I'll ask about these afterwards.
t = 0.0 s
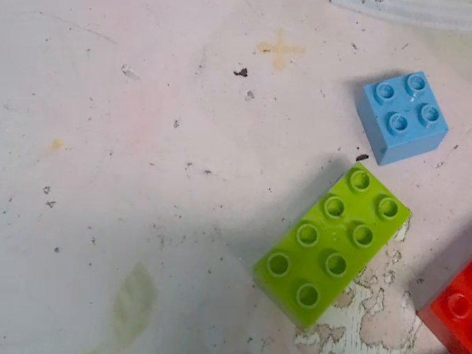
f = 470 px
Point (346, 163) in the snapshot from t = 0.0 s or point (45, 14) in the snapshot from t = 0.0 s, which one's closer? Point (346, 163) in the snapshot from t = 0.0 s
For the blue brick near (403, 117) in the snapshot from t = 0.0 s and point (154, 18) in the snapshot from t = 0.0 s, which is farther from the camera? Point (154, 18) in the snapshot from t = 0.0 s
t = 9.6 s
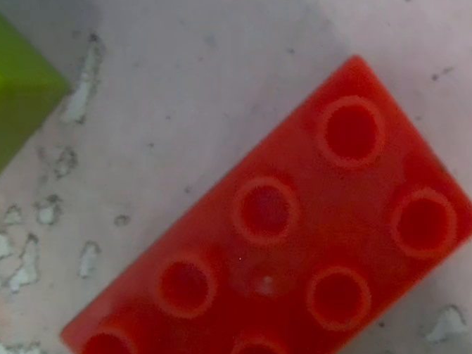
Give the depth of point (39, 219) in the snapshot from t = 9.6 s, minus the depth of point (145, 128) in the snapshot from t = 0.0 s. -5.3 inches
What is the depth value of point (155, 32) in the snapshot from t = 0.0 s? 10.1 inches
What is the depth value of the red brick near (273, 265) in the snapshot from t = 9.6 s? 2.8 inches
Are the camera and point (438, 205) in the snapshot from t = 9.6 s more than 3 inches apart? Nope
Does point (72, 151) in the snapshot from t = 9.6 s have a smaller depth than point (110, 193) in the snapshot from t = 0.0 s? Yep
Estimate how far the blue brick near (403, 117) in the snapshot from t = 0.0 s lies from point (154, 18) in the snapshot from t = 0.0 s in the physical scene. 5.4 inches
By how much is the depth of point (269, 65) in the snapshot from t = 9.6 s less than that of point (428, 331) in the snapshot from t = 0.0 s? 4.1 inches
